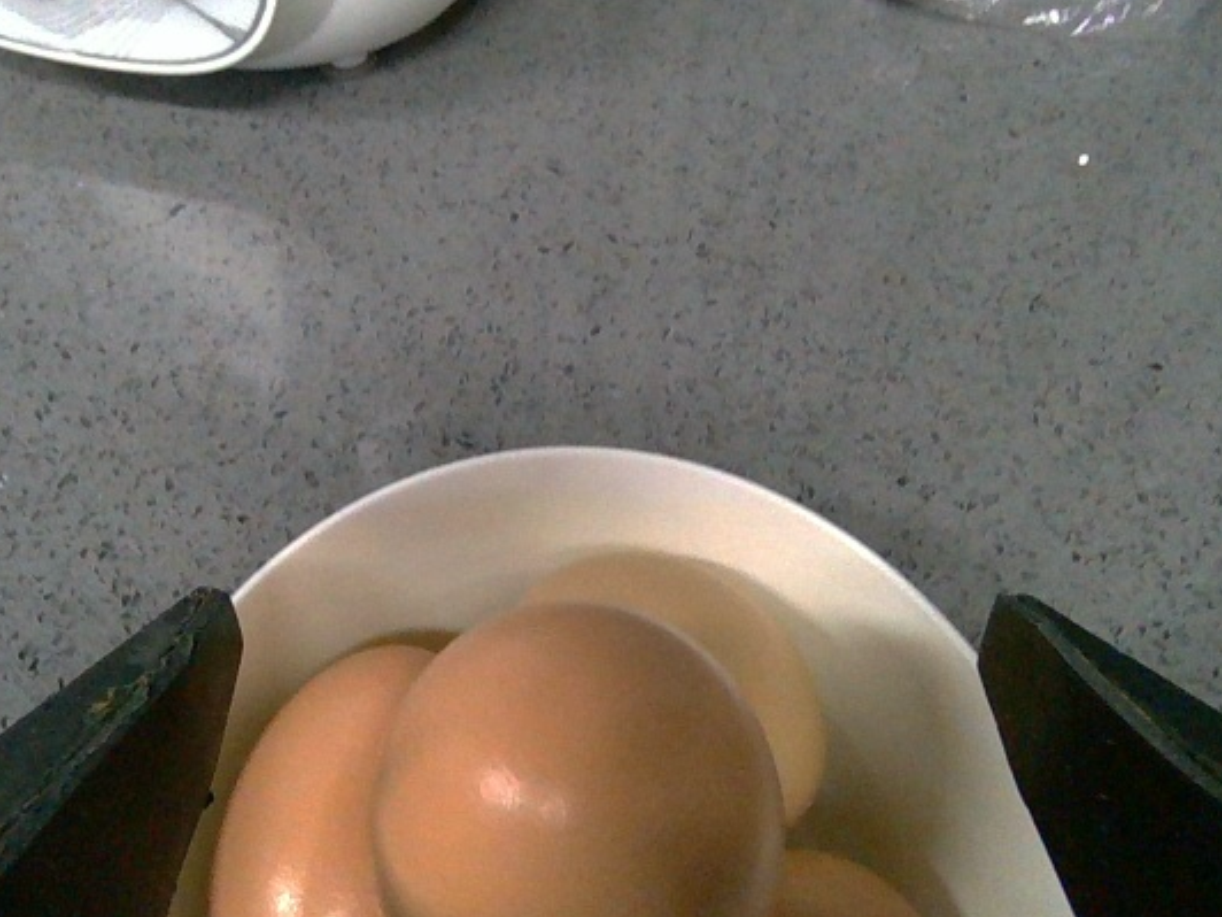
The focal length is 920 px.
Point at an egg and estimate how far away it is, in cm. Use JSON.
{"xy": [577, 791], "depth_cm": 8.3}
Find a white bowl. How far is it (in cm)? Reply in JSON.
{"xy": [444, 545], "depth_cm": 14.4}
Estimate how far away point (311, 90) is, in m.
0.291
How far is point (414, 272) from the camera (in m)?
0.240
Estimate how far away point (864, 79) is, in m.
0.287
